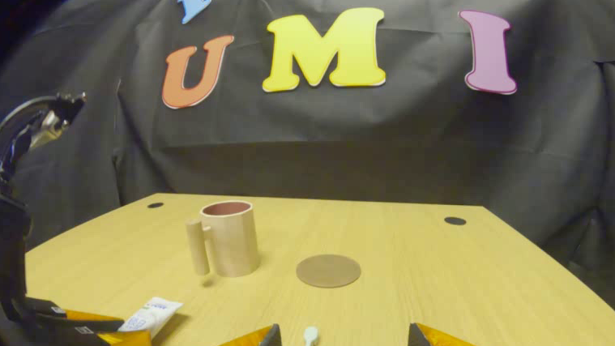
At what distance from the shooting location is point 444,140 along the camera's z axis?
0.61m

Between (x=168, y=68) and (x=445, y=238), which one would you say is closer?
(x=445, y=238)

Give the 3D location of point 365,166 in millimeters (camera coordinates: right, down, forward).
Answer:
(155, -22, 687)

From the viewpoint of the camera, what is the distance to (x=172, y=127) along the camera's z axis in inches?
34.40

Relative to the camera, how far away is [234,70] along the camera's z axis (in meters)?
0.78

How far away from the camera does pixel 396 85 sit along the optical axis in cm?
62.5

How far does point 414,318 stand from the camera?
0.713ft

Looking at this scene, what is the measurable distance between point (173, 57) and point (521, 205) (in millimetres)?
1374

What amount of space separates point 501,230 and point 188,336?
0.60 meters

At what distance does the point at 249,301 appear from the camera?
27.2 cm

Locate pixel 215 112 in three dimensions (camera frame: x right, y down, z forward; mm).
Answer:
(-308, -235, 806)

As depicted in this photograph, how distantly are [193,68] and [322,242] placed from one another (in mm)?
854

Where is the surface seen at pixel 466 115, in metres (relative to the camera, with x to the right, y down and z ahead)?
(0.400, -0.189, 0.573)

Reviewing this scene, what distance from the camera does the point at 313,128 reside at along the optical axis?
0.71 m

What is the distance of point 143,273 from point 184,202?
0.49 m

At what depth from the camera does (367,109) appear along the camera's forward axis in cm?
65.8

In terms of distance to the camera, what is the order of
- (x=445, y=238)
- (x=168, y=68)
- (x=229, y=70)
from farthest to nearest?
(x=168, y=68) → (x=229, y=70) → (x=445, y=238)

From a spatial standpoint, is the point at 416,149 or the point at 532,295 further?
the point at 416,149

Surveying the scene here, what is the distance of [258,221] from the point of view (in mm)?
587

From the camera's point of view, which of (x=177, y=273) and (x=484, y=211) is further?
(x=484, y=211)

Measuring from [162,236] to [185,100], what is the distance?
58.9 cm

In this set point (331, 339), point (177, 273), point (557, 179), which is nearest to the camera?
point (331, 339)

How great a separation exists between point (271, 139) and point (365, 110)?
283 millimetres
